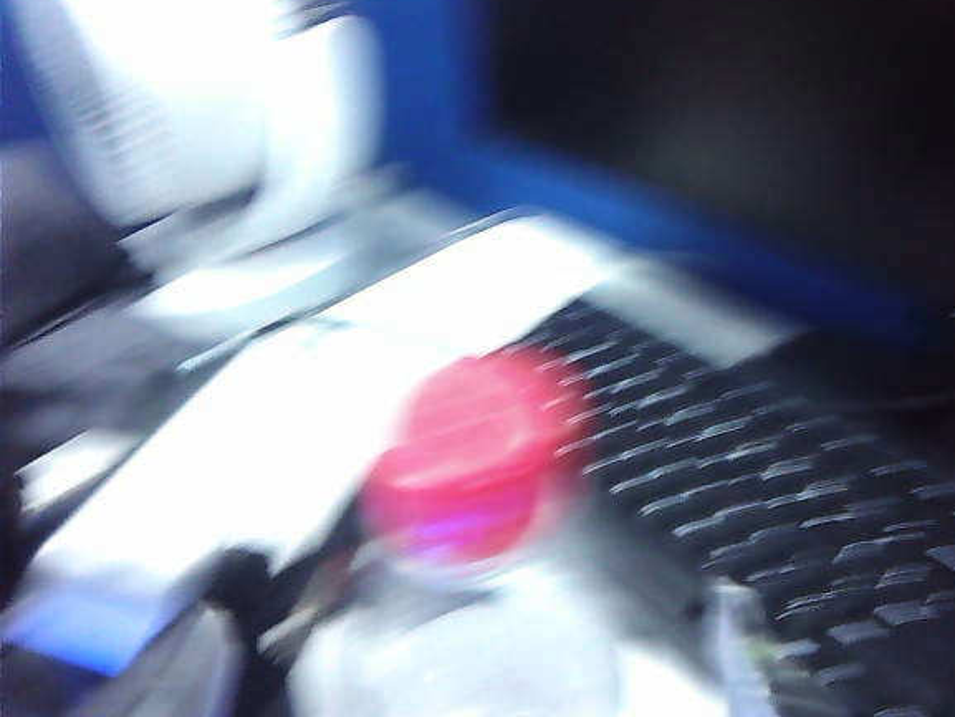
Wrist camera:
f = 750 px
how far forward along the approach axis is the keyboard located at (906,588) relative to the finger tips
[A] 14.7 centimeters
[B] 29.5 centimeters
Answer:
[A]
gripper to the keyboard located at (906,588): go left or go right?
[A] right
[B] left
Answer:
[A]
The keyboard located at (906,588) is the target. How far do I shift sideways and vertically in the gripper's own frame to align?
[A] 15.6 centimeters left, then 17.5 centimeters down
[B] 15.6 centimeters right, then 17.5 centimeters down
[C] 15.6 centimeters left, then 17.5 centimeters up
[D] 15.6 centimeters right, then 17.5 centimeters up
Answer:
[B]
